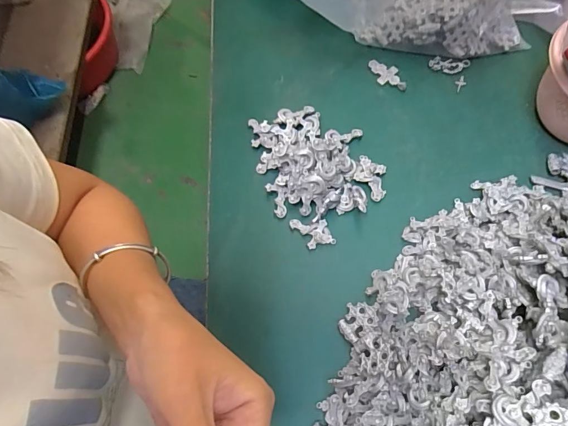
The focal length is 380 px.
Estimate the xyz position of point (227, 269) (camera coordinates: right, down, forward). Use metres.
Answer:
(-0.058, 0.059, 0.403)

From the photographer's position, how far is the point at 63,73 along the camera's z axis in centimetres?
126.9

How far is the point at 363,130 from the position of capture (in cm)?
45.5

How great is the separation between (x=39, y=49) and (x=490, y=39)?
1.366 meters

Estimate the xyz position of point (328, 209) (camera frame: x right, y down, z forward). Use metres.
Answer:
(0.049, -0.003, 0.416)

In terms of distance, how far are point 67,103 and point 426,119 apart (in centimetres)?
106.1

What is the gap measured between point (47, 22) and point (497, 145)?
4.861 feet

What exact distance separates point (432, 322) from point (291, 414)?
0.502 feet

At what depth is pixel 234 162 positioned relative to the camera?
45.5 cm

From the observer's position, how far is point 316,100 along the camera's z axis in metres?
0.481

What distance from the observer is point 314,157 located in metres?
0.411

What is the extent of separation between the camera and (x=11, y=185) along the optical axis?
0.929 feet

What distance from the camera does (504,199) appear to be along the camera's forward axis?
1.274 feet

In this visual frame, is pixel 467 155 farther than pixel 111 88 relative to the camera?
No

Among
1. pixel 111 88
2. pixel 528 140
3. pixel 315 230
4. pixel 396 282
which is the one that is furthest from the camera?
pixel 111 88

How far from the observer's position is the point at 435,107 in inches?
18.70

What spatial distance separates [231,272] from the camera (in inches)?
15.82

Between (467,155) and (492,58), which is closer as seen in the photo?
(467,155)

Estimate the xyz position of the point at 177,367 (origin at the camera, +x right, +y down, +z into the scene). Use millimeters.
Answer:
(-52, 76, 190)

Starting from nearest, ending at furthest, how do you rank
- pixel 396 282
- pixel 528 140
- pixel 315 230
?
pixel 396 282
pixel 315 230
pixel 528 140

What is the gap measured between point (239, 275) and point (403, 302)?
0.546 feet

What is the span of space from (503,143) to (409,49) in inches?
6.66

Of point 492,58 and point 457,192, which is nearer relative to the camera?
point 457,192
